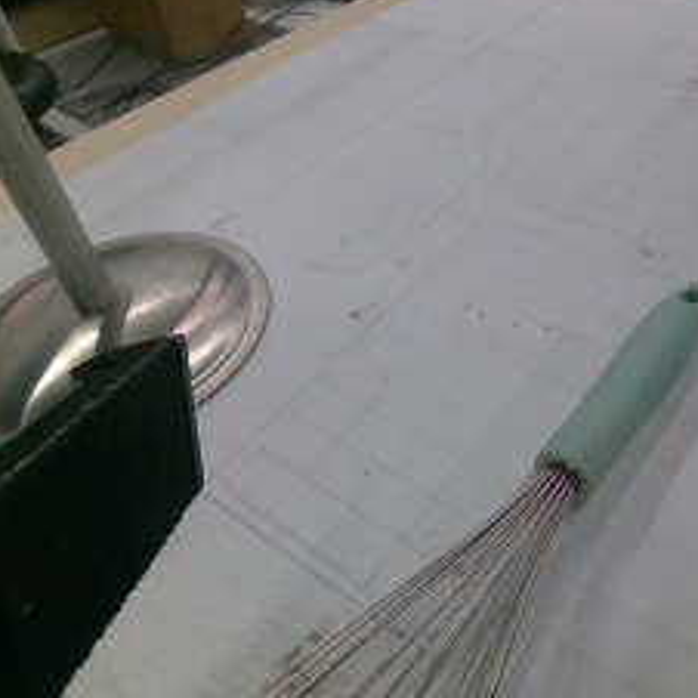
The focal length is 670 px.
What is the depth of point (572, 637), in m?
0.204
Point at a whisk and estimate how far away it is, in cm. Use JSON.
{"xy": [424, 643], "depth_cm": 20.6}
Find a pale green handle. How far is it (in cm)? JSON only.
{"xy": [653, 356], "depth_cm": 25.6}
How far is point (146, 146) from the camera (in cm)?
45.1
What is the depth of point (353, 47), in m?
0.551
